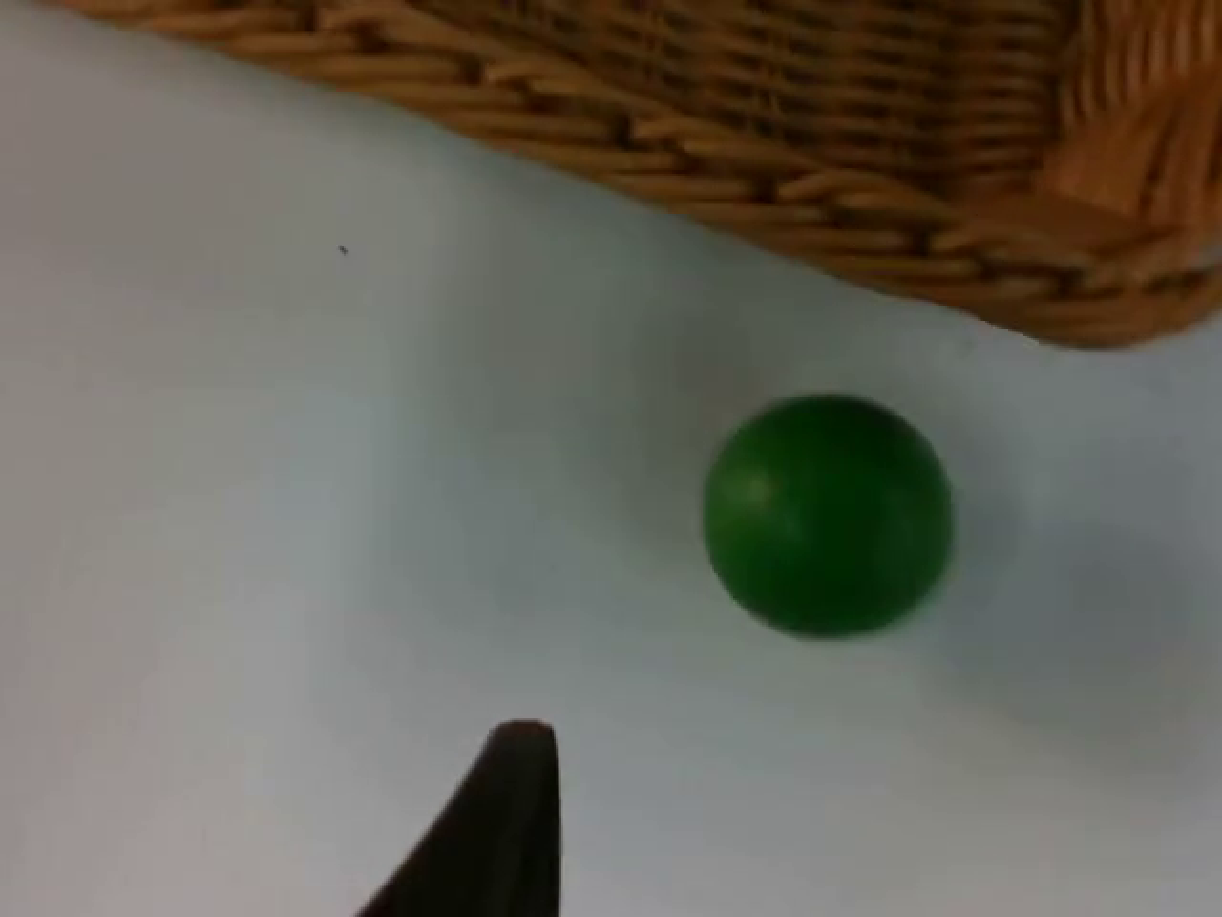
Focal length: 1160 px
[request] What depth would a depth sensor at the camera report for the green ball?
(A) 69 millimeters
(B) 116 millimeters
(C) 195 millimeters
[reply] C
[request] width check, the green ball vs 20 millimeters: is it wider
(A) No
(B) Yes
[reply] B
